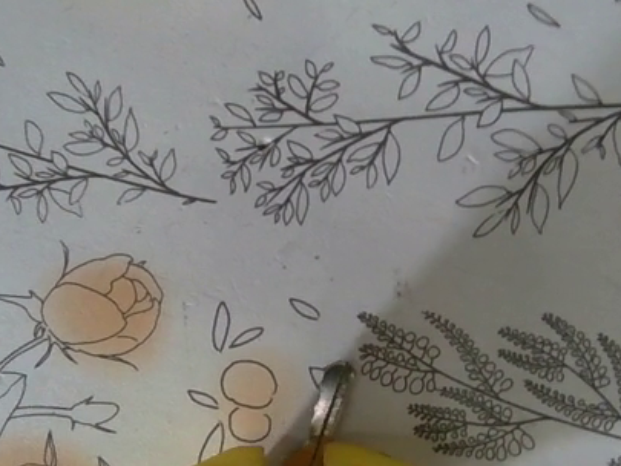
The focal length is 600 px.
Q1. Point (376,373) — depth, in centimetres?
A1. 9.5 centimeters

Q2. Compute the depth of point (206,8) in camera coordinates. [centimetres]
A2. 9.3 centimeters

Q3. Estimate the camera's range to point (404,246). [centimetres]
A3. 9.5 centimeters

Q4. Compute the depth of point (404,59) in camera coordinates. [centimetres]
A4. 9.4 centimeters

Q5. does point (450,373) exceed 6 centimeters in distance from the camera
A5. Yes

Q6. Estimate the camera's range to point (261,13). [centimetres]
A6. 9.4 centimeters

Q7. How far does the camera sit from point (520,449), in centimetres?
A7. 9.6 centimeters

